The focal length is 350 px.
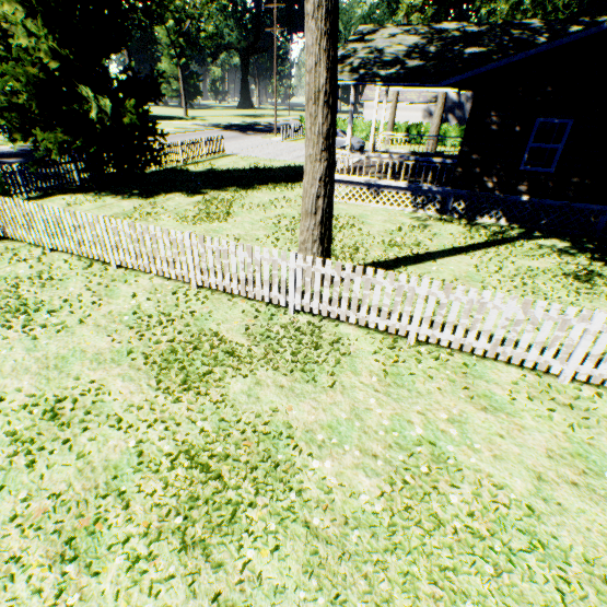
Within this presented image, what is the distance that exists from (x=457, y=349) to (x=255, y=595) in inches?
204

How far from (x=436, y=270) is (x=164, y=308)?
7097 millimetres

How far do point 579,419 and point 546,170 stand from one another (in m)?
10.4

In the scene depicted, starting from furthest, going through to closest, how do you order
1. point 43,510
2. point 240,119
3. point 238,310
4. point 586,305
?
point 240,119, point 586,305, point 238,310, point 43,510

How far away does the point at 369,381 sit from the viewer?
19.0 ft

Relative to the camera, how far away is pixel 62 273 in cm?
852

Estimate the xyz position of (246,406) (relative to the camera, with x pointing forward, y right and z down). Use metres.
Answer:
(5.21, -0.86, 1.55)

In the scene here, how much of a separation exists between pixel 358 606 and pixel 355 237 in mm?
10011

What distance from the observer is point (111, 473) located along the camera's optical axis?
4177mm

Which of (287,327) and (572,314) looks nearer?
(572,314)

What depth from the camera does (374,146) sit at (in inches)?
867

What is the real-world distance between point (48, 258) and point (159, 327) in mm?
5143

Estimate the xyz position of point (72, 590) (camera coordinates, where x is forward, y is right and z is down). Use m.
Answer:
(3.15, -2.17, 2.69)

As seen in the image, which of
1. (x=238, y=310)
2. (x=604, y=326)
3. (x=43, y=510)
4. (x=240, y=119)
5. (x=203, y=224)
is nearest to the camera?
(x=43, y=510)

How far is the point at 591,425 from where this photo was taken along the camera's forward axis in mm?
5198

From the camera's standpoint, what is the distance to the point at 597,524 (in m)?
3.96

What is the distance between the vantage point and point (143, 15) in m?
36.3

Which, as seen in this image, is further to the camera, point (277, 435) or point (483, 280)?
point (483, 280)

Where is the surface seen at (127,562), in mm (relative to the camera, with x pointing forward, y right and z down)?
(3371, -1759, 2584)

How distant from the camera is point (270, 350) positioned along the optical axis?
21.0 feet

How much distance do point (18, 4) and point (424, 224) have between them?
16.2 meters

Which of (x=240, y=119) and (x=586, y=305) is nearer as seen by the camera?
(x=586, y=305)

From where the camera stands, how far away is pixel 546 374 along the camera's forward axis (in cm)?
615
